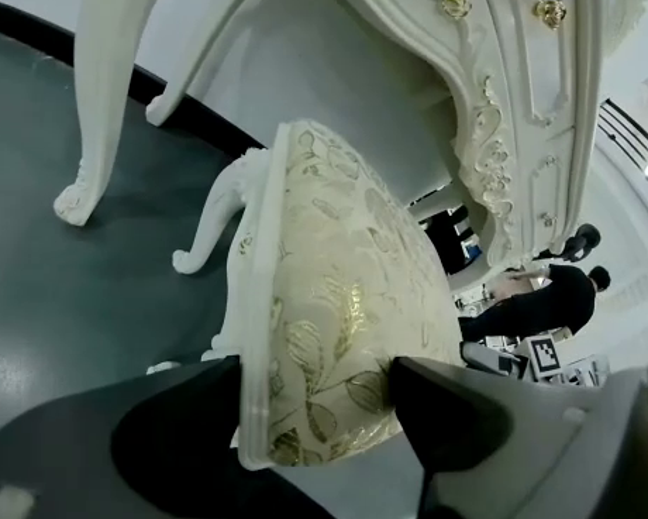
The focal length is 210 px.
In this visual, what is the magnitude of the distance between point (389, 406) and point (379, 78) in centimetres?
70.7

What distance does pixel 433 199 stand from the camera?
0.823 m

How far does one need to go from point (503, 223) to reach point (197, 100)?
841 mm

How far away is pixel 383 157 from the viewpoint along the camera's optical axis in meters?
0.720

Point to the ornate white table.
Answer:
(483,57)

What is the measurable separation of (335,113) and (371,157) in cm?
21.1

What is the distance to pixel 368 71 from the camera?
1.525ft

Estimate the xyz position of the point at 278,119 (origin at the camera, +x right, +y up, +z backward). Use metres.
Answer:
(-0.138, 0.431, -0.578)

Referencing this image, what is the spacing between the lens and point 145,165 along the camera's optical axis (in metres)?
0.423

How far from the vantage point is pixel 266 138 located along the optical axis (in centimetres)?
63.2

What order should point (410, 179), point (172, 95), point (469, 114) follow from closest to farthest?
point (469, 114) → point (172, 95) → point (410, 179)

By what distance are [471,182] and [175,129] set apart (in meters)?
0.769

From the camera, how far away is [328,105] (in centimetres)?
55.1

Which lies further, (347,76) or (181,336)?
(347,76)

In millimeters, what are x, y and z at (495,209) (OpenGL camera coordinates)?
(321, 94, -335)

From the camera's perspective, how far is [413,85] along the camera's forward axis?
432 mm

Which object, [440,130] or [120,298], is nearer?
[120,298]

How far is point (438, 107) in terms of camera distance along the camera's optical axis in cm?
46.0
